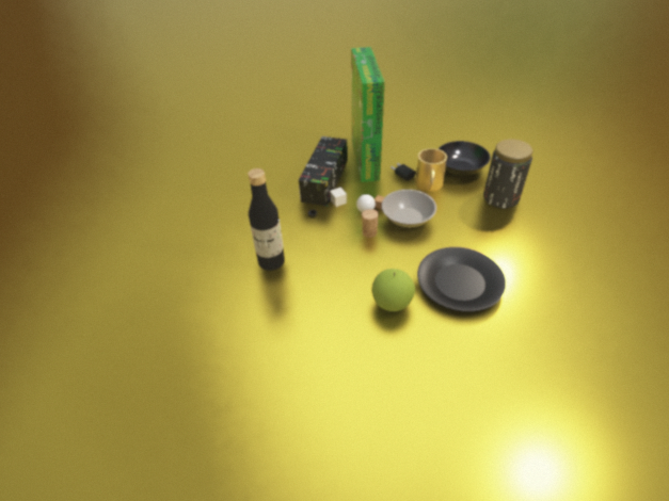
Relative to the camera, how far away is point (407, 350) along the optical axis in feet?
2.883

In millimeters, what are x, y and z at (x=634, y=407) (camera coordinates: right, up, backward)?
(487, -255, -788)

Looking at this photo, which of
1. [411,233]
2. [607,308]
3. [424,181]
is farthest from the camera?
[424,181]

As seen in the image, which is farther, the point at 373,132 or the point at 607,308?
the point at 373,132

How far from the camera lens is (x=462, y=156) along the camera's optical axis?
4.271ft

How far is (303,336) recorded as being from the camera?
0.907 m

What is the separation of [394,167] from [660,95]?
0.934 meters

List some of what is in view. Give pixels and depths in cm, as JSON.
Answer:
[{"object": "jar", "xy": [508, 173], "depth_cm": 108.1}, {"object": "cylinder", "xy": [369, 223], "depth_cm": 106.8}, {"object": "box", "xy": [323, 171], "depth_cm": 117.0}, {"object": "bowl", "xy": [465, 157], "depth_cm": 129.9}]

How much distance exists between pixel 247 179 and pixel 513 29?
1352 millimetres

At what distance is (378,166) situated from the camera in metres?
1.219

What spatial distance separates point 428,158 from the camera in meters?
1.220

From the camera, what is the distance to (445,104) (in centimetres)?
152.3

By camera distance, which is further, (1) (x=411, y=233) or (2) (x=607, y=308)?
(1) (x=411, y=233)

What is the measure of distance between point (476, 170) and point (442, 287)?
381 millimetres

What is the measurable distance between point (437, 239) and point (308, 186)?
327 millimetres

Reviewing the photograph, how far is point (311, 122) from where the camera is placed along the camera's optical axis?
58.08 inches

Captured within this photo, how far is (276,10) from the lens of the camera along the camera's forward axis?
2.204 meters

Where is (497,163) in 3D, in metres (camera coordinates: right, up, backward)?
(0.365, 0.194, -1.085)
